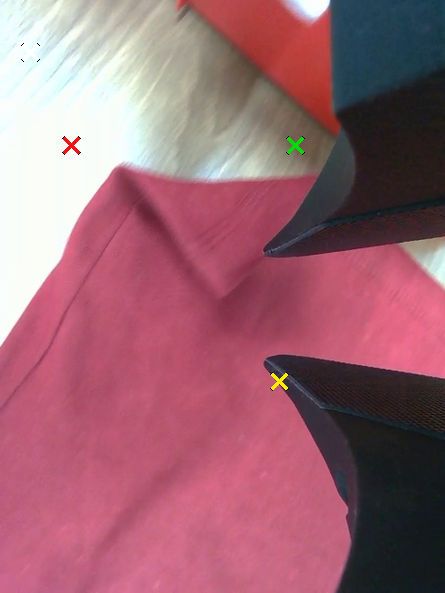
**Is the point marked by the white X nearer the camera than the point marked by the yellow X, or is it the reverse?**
Looks like the point marked by the yellow X.

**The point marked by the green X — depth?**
The camera is 7.6 in from the point marked by the green X.

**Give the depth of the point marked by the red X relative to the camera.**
Looks like 6.0 in.

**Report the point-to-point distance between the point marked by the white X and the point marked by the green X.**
Roughly 5.0 in.

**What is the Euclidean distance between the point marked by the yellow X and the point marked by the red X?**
Just about 5.1 in.

